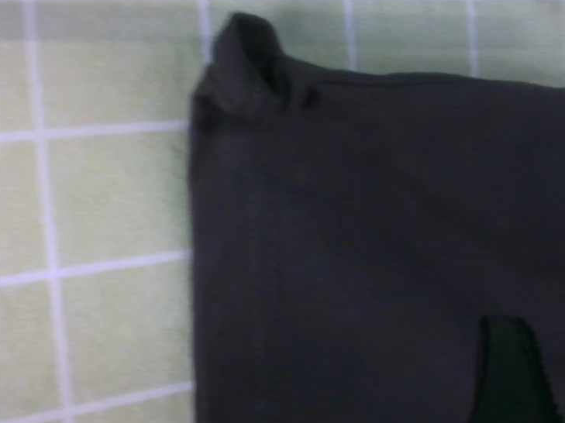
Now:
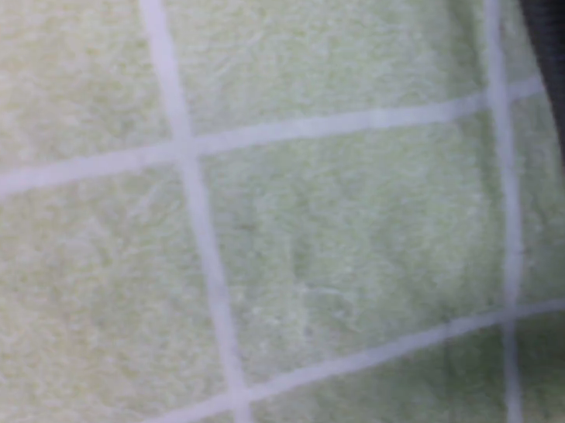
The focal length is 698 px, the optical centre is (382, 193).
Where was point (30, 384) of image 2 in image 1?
out of view
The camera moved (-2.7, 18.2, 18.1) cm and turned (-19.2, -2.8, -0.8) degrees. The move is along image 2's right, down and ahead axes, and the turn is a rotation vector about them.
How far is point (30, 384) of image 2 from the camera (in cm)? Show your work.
In image 1: out of view, so can't triangulate
Estimated depth ~ 9.4 cm
